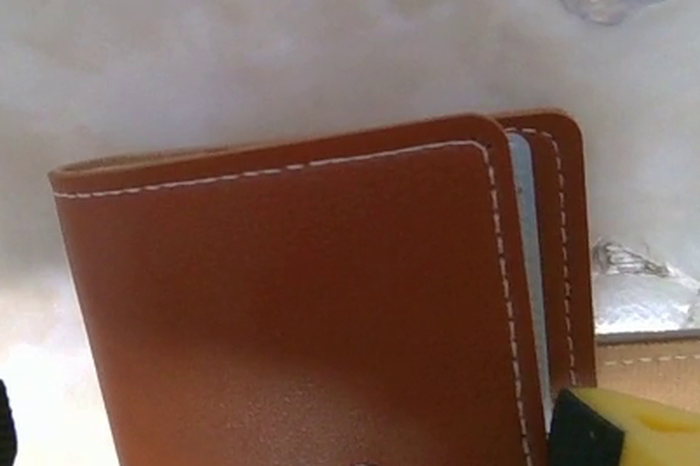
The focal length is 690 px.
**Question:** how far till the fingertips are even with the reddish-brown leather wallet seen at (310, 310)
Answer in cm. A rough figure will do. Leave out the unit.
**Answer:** 1

